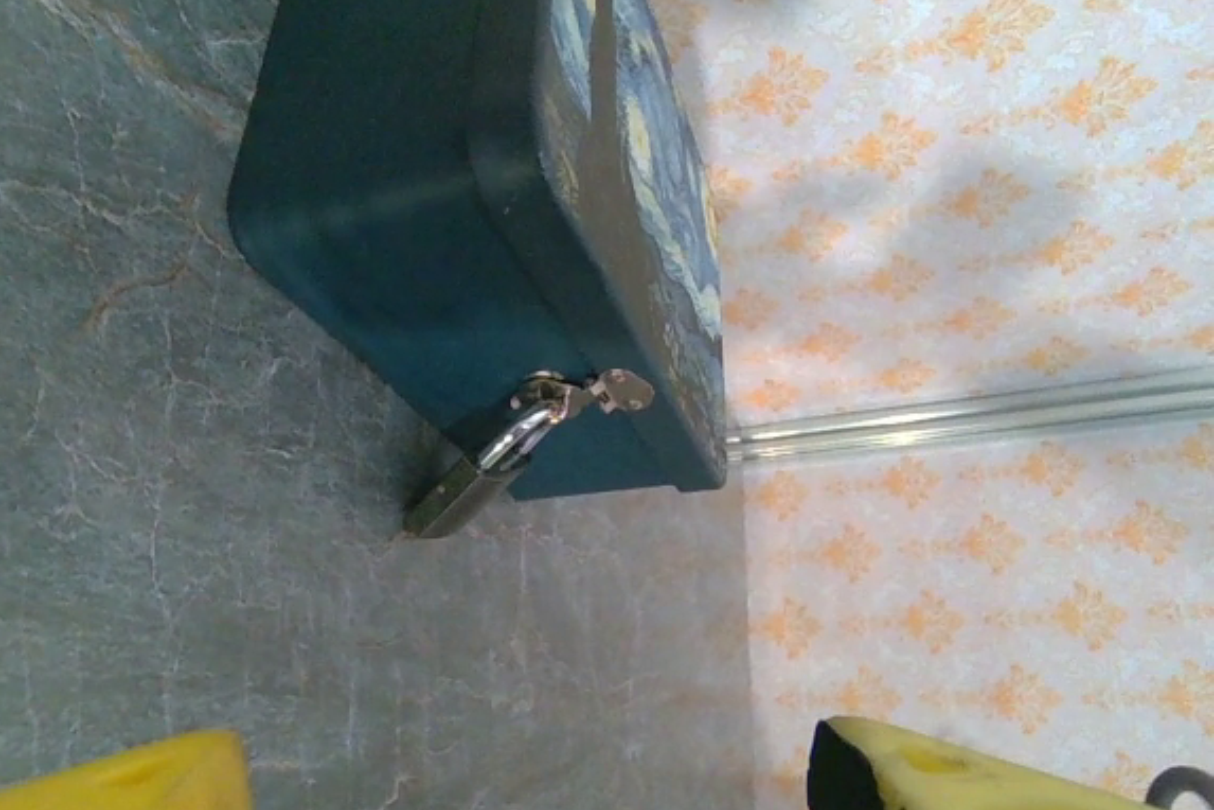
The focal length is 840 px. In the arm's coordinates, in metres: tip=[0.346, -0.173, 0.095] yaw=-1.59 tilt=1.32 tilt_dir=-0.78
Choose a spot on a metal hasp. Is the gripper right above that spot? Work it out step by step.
Metal hasp: at (547, 401)
Where the gripper would land: (14, 759)
Offset right in the image ≈ 0.099 m
Offset up in the image ≈ 0.087 m
Image right, in the arm's axes = (cos(yaw), sin(yaw)) = (cos(-1.59), sin(-1.59)) = (-0.019, -1.000)
Image up, in the arm's axes = (-sin(yaw), cos(yaw)) = (1.000, -0.019)
Move = offset right · image right + offset up · image up = 0.099 · (-0.019, -1.000) + 0.087 · (1.000, -0.019) = (0.085, -0.101) m
Target = tip + move = (0.346, -0.173) + (0.085, -0.101) = (0.431, -0.274) m
Length of the move = √(0.085² + (-0.101)²) = 0.132 m
Lined up (within 0.02 m)? 0.132 ≥ 0.02, so no
